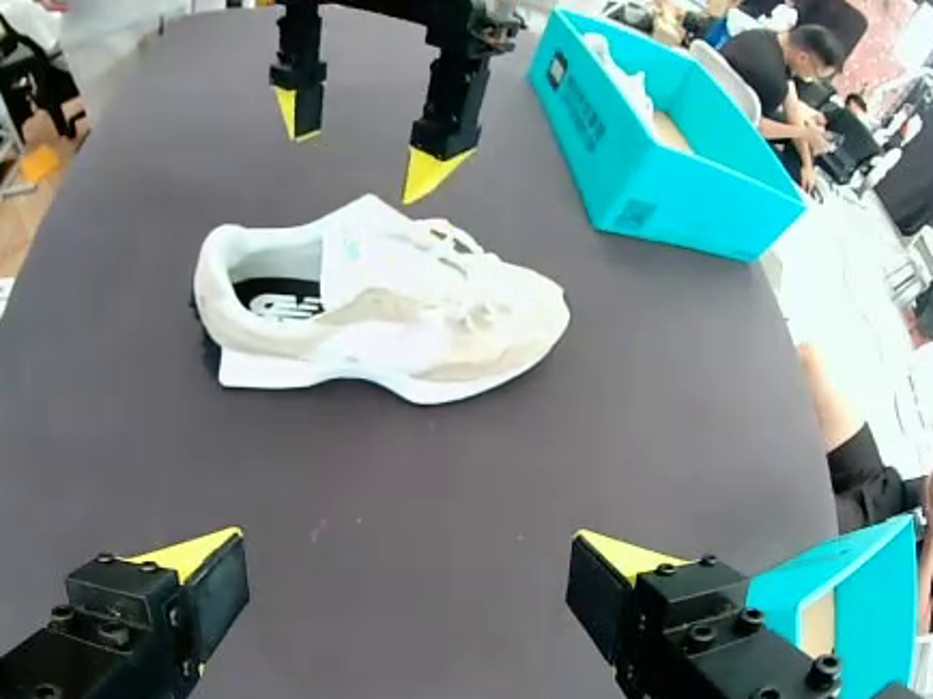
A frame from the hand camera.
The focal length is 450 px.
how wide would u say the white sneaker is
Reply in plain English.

Close to 124 mm.

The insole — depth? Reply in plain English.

It's about 326 mm away.

